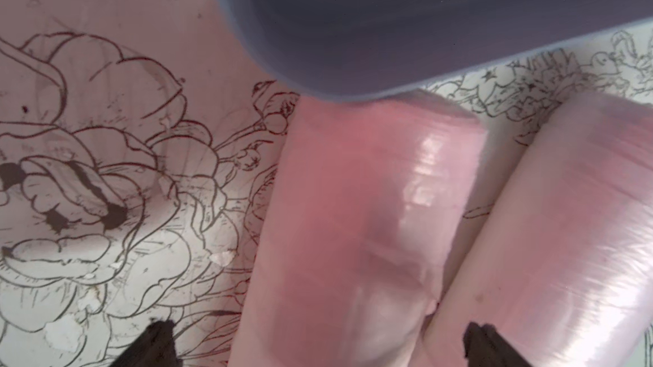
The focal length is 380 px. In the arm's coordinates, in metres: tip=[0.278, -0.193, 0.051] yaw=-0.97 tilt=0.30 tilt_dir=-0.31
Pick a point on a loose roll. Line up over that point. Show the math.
Loose roll: pixel (346, 244)
Where the gripper would land: (325, 346)
Gap right in the picture ≈ 0.004 m
Gap up in the picture ≈ 0.029 m
Picture right, in the arm's axes = (cos(yaw), sin(yaw)) = (cos(-0.97), sin(-0.97)) = (0.565, -0.825)
Picture up, in the arm's axes = (-sin(yaw), cos(yaw)) = (0.825, 0.565)
Move = gap right * picture right + gap up * picture up = 0.004 * (0.565, -0.825) + 0.029 * (0.825, 0.565) = (0.026, 0.013) m
New position = tip + move = (0.278, -0.193) + (0.026, 0.013) = (0.304, -0.180) m
Distance to move = sqrt(0.026^2 + 0.013^2) = 0.029 m
Lined up to begin with (within 0.02 m)? 0.029 >= 0.02, so no
